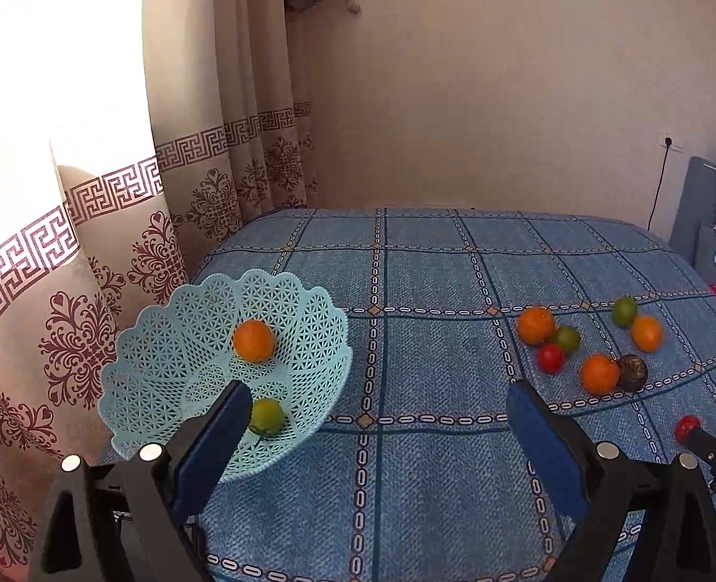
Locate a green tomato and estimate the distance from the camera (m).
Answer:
[267, 415], 0.217 m

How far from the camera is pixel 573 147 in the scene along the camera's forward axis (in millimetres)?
946

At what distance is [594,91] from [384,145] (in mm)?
857

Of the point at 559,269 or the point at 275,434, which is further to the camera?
the point at 559,269

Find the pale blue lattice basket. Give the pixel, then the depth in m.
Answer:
[179,360], 0.277 m

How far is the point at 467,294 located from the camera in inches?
13.91

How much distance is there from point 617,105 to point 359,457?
4.692ft

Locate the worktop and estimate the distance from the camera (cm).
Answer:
(433, 503), 17.9 cm

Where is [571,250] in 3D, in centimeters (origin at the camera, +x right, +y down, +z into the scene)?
(32.6, -6.3, 42.2)

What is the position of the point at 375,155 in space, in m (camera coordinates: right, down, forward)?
(0.057, -0.477, 1.082)

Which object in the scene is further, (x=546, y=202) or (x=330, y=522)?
(x=546, y=202)

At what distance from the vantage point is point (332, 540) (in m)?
0.163

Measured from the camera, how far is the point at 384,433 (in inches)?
8.89

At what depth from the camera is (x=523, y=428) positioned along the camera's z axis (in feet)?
0.299

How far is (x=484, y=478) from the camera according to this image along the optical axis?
0.626 feet

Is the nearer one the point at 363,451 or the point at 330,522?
the point at 330,522

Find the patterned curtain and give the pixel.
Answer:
(62, 291)

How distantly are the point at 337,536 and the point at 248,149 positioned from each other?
25.25 inches

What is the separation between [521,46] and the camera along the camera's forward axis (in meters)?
0.780

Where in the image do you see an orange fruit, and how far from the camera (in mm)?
(254, 341), 269 mm

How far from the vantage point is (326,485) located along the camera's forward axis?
0.194 m

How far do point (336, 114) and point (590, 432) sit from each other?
111.7cm
